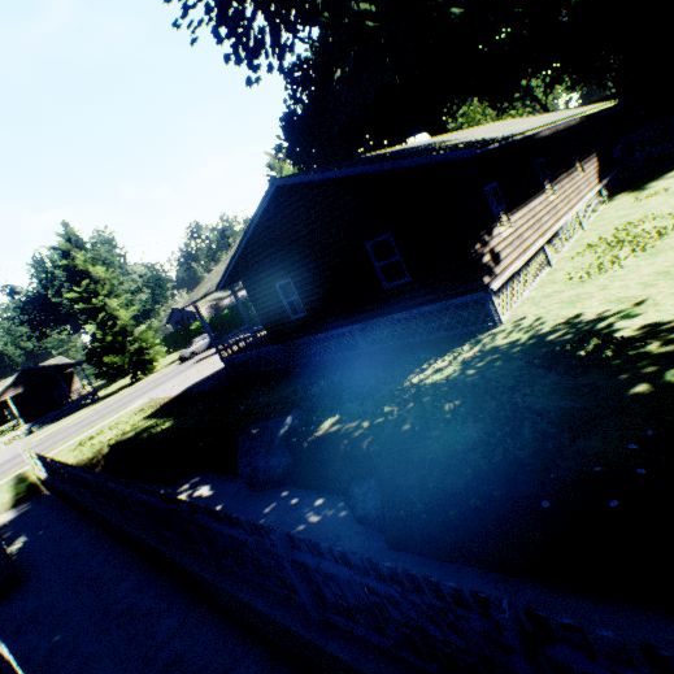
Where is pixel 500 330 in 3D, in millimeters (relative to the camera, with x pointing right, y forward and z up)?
(4311, 11334, 201)

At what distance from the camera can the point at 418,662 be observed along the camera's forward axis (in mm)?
3754

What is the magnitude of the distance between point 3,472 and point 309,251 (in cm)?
2662

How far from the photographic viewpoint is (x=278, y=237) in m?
15.4

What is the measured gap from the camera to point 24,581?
1178cm

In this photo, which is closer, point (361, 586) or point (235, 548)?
point (361, 586)

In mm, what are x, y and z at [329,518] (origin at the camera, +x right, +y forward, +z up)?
(-180, 8457, -3620)

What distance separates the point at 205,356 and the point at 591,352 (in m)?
34.4

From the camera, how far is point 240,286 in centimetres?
6885

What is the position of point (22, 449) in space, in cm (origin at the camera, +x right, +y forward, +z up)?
(-1760, 2240, -628)

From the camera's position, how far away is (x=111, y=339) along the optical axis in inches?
1674

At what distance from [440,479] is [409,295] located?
748 centimetres

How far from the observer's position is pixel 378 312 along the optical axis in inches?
552

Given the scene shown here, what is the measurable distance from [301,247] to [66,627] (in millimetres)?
12126

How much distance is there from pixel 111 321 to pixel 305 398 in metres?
39.4

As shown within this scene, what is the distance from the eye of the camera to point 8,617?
10.2 m

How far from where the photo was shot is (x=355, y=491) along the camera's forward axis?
8360mm

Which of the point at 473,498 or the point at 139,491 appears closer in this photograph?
the point at 473,498

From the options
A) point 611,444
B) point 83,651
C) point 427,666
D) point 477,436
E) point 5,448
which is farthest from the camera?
point 5,448

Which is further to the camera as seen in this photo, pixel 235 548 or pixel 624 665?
pixel 235 548

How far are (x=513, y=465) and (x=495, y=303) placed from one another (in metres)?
6.44

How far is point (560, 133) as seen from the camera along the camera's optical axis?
18.6m

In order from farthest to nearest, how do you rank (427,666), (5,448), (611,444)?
(5,448)
(611,444)
(427,666)
